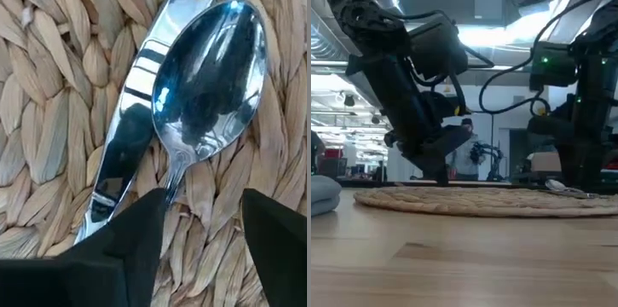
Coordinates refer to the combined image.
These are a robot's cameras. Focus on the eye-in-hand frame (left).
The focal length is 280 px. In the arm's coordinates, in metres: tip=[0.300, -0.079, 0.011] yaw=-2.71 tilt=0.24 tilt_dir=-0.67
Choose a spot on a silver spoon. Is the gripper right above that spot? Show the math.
Silver spoon: pixel (208, 78)
Spot straight below the gripper: (207, 192)
Offset right in the picture ≈ 0.000 m
Offset up in the picture ≈ 0.047 m
Picture right, in the arm's axes = (cos(yaw), sin(yaw)) = (cos(-2.71), sin(-2.71)) = (-0.908, -0.418)
Picture up, in the arm's axes = (-sin(yaw), cos(yaw)) = (0.418, -0.908)
Move = offset right × picture right + offset up × picture up = 0.000 × (-0.908, -0.418) + 0.047 × (0.418, -0.908) = (0.020, -0.043) m
Goal = tip + move = (0.300, -0.079) + (0.020, -0.043) = (0.320, -0.122) m
Length of the move = √(0.020² + (-0.043)²) = 0.047 m
Lined up (within 0.02 m)? 0.047 ≥ 0.02, so no
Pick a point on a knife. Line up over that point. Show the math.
Knife: pixel (125, 128)
Spot straight below the gripper: (207, 192)
Offset right in the picture ≈ -0.034 m
Offset up in the picture ≈ 0.028 m
Picture right, in the arm's axes = (cos(yaw), sin(yaw)) = (cos(-2.71), sin(-2.71)) = (-0.908, -0.418)
Picture up, in the arm's axes = (-sin(yaw), cos(yaw)) = (0.418, -0.908)
Move = offset right × picture right + offset up × picture up = -0.034 × (-0.908, -0.418) + 0.028 × (0.418, -0.908) = (0.043, -0.011) m
Goal = tip + move = (0.300, -0.079) + (0.043, -0.011) = (0.343, -0.090) m
Length of the move = √(0.043² + (-0.011)²) = 0.044 m
Lined up before moving (within 0.02 m)? 0.044 ≥ 0.02, so no
